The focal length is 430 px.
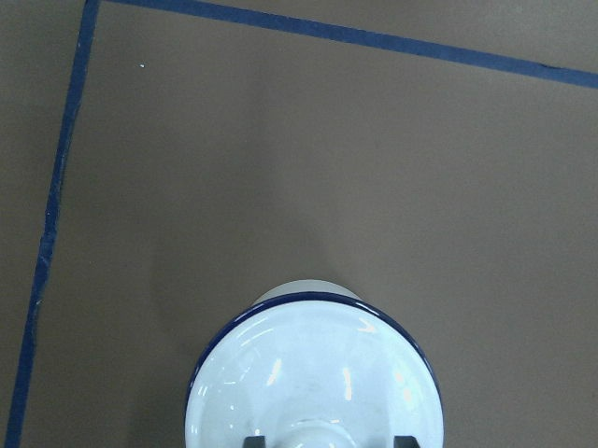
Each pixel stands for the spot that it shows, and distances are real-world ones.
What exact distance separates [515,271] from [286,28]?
21.6 centimetres

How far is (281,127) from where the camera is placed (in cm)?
28.1

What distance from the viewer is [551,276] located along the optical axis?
28.2cm

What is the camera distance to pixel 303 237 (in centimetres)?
28.2

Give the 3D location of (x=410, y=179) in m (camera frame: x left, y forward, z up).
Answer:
(-0.072, 0.281, 0.030)

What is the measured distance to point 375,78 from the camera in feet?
0.922

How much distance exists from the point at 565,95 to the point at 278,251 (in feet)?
0.695

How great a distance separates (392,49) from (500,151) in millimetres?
96

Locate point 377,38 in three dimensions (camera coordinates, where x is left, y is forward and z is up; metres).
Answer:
(-0.051, 0.281, 0.121)

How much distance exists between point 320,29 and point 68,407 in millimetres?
294

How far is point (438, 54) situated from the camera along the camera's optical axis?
11.05 inches

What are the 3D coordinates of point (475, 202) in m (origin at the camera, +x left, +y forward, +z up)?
(-0.114, 0.281, 0.016)

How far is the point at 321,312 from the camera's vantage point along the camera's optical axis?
0.573ft

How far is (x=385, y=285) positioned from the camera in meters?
0.282

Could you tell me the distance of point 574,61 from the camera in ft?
0.921

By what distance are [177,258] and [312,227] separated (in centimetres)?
9.0

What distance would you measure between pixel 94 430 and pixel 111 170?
0.169m

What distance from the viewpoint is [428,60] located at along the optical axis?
28.1 cm
